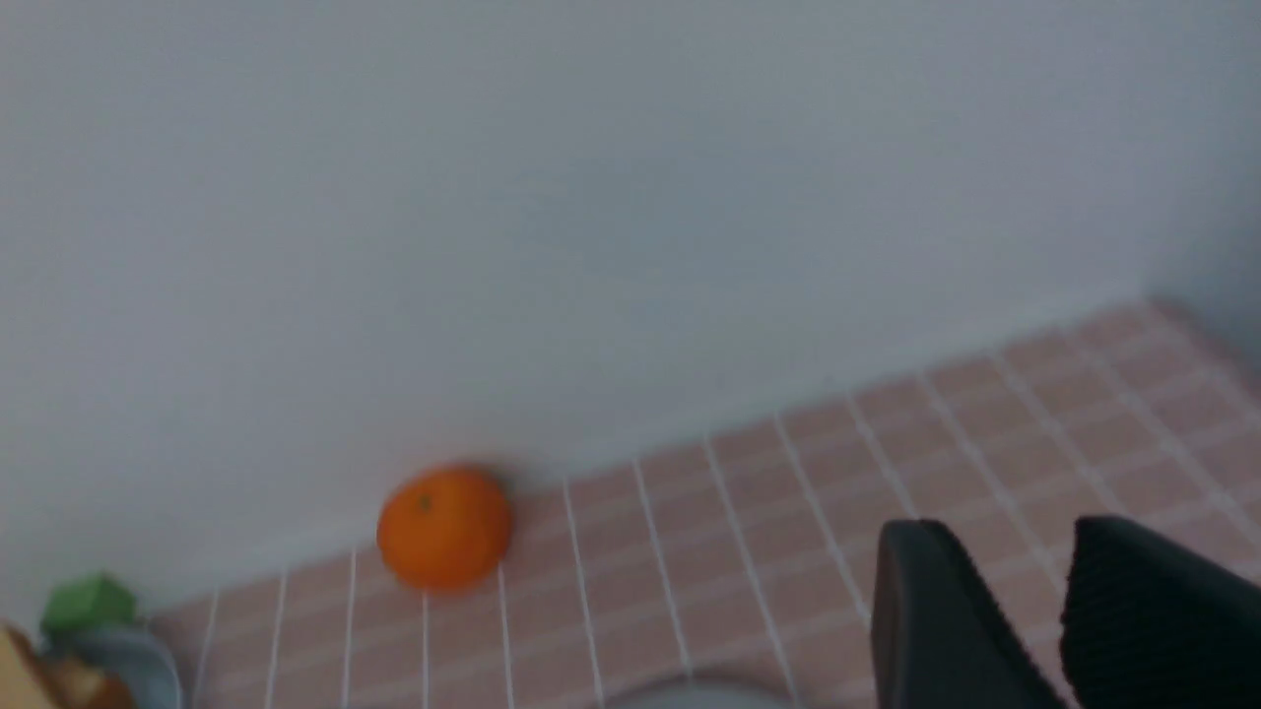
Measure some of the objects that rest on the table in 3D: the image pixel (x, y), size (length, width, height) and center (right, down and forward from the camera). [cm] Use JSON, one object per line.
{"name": "orange fruit", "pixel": [447, 529], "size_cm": [7.7, 5.6, 6.1], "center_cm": [-10.7, 11.5, 54.6]}

